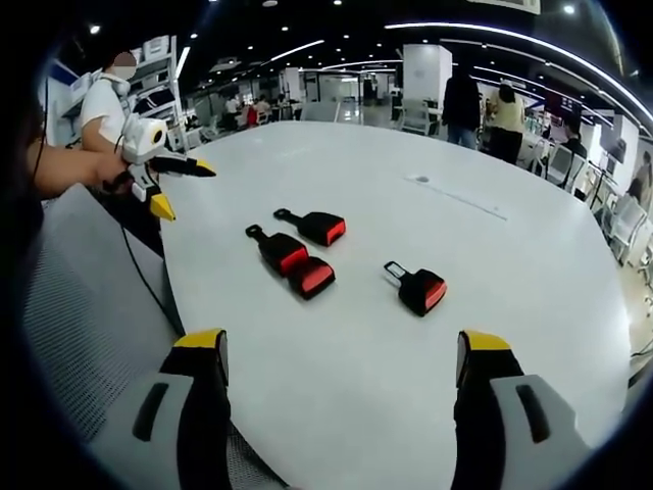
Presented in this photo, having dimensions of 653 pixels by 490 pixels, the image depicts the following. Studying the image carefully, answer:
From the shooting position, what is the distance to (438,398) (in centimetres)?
16.5

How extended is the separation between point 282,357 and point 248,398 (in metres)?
0.063

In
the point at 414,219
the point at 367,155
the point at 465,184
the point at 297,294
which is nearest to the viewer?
the point at 297,294

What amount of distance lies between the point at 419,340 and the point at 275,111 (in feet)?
17.069

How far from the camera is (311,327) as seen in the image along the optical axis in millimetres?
246

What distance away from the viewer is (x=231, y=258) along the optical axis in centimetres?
34.6

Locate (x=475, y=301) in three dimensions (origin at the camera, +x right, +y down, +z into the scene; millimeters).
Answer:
(211, 82, 260)

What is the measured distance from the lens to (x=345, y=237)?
38.4cm

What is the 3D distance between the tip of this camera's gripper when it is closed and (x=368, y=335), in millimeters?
124

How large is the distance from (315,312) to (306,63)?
6.849 metres

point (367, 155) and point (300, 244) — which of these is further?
point (367, 155)

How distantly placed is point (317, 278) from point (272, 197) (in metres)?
0.312

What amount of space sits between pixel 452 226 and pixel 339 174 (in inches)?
14.08

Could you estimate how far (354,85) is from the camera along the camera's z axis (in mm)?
4272

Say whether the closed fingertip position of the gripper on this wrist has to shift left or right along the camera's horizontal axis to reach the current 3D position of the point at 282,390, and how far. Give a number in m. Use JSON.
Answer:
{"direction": "left", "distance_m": 0.056}

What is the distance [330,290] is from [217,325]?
0.528 feet

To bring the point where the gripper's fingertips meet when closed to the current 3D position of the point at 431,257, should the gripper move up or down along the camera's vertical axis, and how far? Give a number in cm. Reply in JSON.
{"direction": "up", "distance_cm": 4.2}

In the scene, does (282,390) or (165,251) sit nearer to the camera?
(282,390)

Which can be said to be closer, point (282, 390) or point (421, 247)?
point (282, 390)

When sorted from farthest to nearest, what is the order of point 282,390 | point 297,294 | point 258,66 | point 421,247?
point 258,66 → point 421,247 → point 297,294 → point 282,390

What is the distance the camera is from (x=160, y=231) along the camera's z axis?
0.436 meters

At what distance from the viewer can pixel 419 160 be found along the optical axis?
0.725 metres

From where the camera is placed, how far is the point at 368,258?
338mm

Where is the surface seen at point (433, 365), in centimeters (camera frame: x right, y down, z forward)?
(11.3, 13.5, 19.6)

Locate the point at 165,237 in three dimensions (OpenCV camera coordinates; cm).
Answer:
(-39.6, -2.0, 40.5)

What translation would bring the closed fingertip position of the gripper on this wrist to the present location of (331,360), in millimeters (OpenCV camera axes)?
(-5, 63, 86)

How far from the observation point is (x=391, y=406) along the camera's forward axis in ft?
0.544
